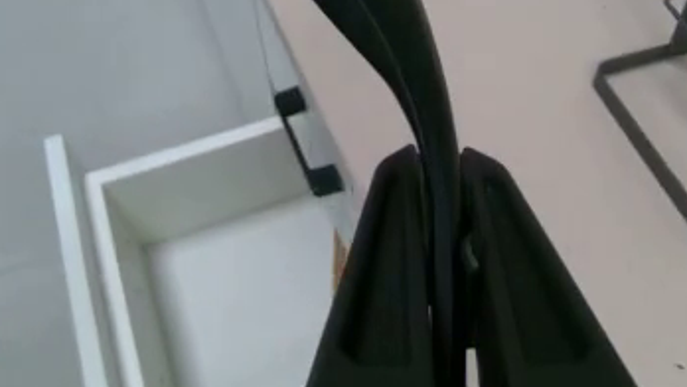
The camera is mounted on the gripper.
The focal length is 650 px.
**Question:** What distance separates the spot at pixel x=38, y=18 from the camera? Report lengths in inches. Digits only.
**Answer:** 57.7

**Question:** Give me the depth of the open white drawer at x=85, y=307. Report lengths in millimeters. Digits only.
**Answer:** 543

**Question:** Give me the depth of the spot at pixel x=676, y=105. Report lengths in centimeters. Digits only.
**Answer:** 29.5

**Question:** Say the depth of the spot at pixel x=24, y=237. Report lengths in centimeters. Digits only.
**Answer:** 121.9

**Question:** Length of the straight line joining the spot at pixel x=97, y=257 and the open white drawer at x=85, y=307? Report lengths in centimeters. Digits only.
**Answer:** 6.8

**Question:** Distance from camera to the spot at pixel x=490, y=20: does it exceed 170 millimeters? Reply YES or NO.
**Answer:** YES

